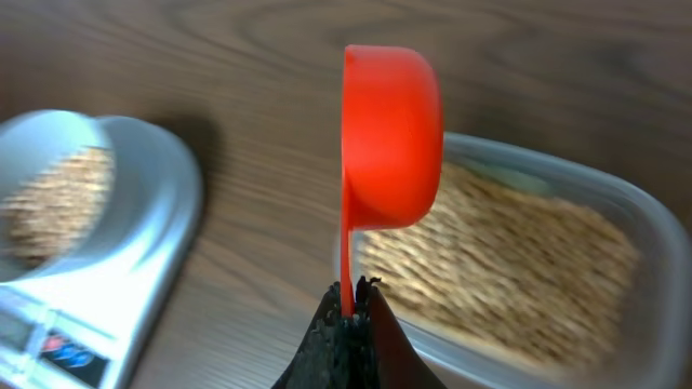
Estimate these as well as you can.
10 cm — is point (165, 318) closer than that to the camera? No
Compare the depth of point (488, 151) and point (182, 26). Which is farther? Point (182, 26)
Is point (638, 77) further back in the scene than point (523, 246)? Yes
Between point (576, 201) and point (662, 162), which is nearer the lens? Point (576, 201)
